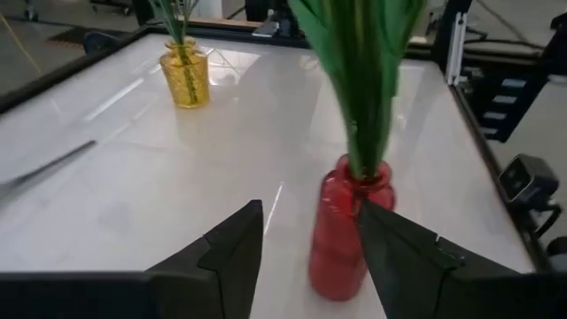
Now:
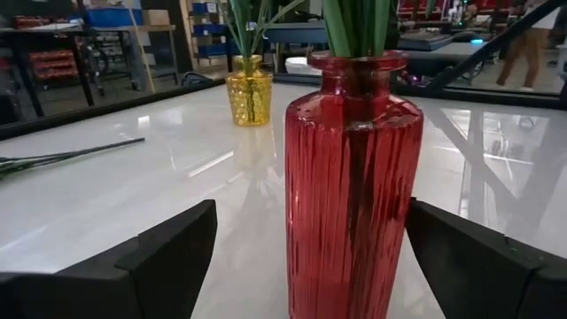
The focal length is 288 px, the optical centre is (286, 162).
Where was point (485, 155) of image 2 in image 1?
hidden
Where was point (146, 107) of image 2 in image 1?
[60, 90]
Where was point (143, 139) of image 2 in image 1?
[94, 141]
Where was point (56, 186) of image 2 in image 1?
[44, 216]
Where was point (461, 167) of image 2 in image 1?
hidden
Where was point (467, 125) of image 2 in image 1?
hidden
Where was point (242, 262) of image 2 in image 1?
hidden
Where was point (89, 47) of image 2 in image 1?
out of view
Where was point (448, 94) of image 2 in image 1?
hidden
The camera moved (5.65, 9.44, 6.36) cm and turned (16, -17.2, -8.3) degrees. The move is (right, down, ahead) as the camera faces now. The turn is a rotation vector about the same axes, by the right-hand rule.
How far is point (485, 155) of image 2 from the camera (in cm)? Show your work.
In image 1: hidden, so can't triangulate
Depth by eye ~ 34.3 cm
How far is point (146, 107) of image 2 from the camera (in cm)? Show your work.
In image 1: (60, 90)
Lens distortion: small
With the camera's turn undone = (60, 90) rotated by (-16, 17.2, 8.3) degrees = (186, 156)
Shift in y = 156 - 107 = 49 px
Pixels from centre = 156 - 162 = -6 px
Depth = (focal length * move down - pixels from centre * move ahead) / shift = (288 * 9.44 - (-6) * 6.36) / 49 = (2718.72 - (-38.16)) / 49 = 2756.88 / 49 = 56.3 cm
